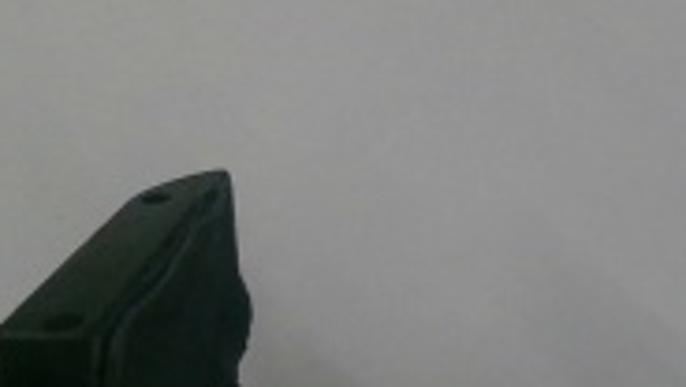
viewer distance to the spot at pixel (158, 76) = 0.161 meters
viewer distance to the spot at pixel (676, 299) = 0.159 meters
viewer distance to the spot at pixel (605, 347) = 0.148 meters
viewer distance to the spot at pixel (587, 333) = 0.149 meters
viewer distance to the spot at pixel (106, 199) = 0.143 meters
viewer distance to the spot at pixel (408, 102) = 0.173 meters
the spot at pixel (87, 280) z distance from camera = 0.073 meters
